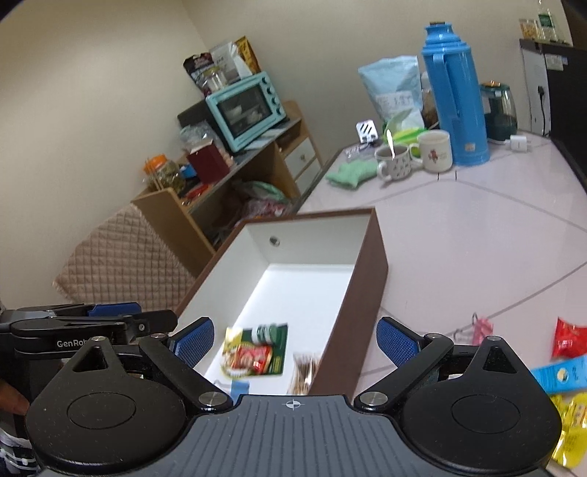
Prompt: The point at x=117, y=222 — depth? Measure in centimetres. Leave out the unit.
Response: 81.9

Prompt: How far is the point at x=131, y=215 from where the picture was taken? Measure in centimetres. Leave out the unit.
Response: 85.9

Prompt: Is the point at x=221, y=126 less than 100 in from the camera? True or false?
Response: True.

